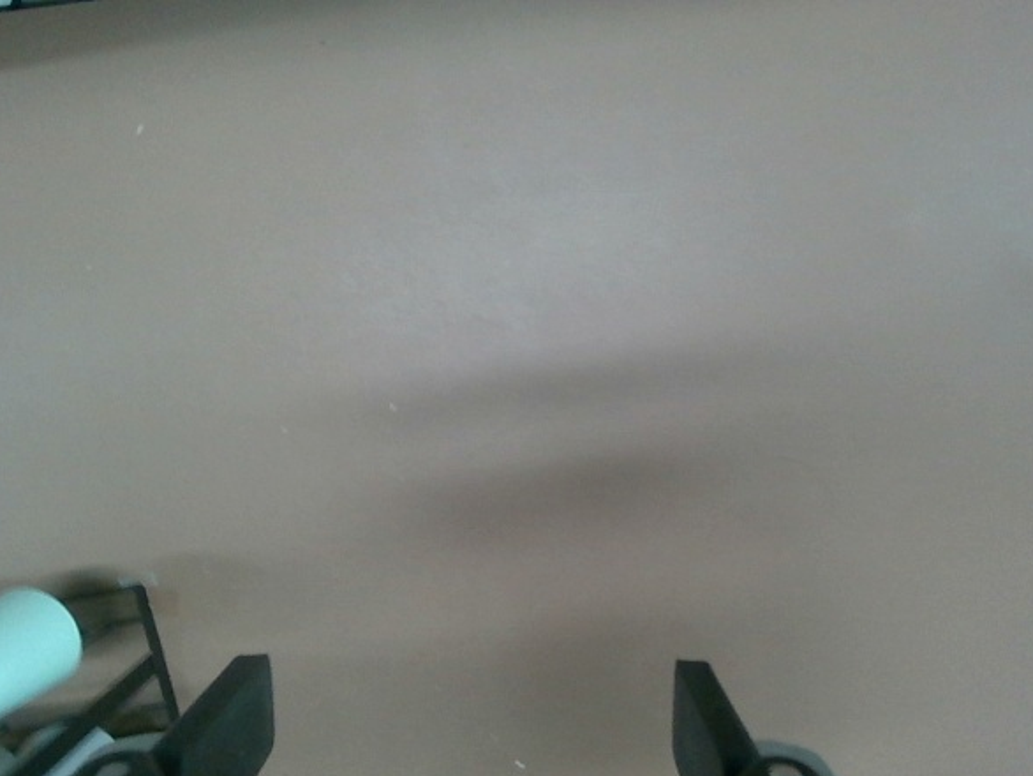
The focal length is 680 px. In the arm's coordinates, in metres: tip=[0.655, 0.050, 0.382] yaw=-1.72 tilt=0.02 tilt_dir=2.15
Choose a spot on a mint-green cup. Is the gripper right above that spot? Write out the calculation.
Mint-green cup: pixel (7, 649)
Where the gripper would land: (514, 438)
Gap right in the image ≈ -0.333 m
Gap up in the image ≈ -0.119 m
Image right, in the arm's axes = (cos(yaw), sin(yaw)) = (cos(-1.72), sin(-1.72)) = (-0.149, -0.989)
Image up, in the arm's axes = (-sin(yaw), cos(yaw)) = (0.989, -0.149)
Move = gap right × image right + gap up × image up = -0.333 × (-0.149, -0.989) + (-0.119) × (0.989, -0.149) = (-0.068, 0.347) m
Goal = tip + move = (0.655, 0.050) + (-0.068, 0.347) = (0.587, 0.397) m
Distance to move = √((-0.068)² + 0.347²) = 0.354 m
Lined up (within 0.02 m)? 0.354 ≥ 0.02, so no
